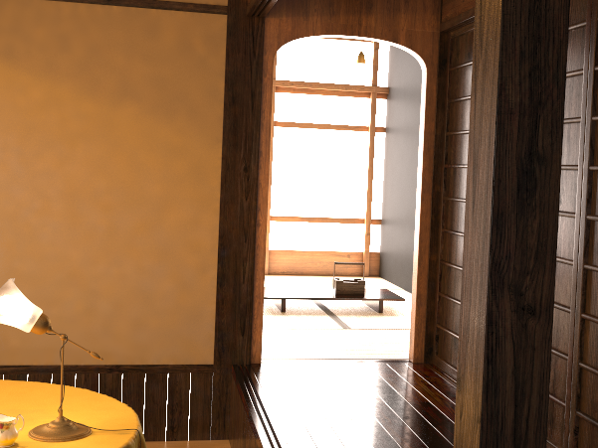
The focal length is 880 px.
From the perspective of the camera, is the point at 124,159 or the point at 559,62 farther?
the point at 124,159

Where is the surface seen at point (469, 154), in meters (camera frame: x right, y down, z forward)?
(0.26, -0.11, 1.34)

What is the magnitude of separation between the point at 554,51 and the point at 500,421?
0.54 m

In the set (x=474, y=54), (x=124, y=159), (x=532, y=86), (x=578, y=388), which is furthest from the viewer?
(x=124, y=159)

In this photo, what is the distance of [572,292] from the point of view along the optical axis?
11.3ft

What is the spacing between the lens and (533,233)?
4.12 feet

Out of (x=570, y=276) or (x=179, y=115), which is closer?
(x=570, y=276)

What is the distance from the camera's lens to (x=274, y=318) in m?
6.74

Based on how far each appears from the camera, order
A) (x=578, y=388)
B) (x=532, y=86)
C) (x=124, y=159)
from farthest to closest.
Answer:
(x=124, y=159) > (x=578, y=388) > (x=532, y=86)

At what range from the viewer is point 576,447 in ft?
11.2

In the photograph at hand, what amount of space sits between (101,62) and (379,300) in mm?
3221

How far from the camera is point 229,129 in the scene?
16.6 ft

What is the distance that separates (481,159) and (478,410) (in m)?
0.37

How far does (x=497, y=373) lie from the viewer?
1.26 m

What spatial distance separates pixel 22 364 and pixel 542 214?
13.9 ft

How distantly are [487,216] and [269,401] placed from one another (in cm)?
325

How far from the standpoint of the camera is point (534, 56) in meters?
1.24

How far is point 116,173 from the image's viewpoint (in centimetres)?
497

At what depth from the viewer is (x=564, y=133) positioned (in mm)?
3601

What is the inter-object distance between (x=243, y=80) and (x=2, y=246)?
5.26 ft

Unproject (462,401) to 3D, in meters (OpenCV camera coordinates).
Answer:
(0.25, 0.27, 1.34)

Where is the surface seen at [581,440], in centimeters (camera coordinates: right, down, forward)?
(110, 84, 339)

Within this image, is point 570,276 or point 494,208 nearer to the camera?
point 494,208
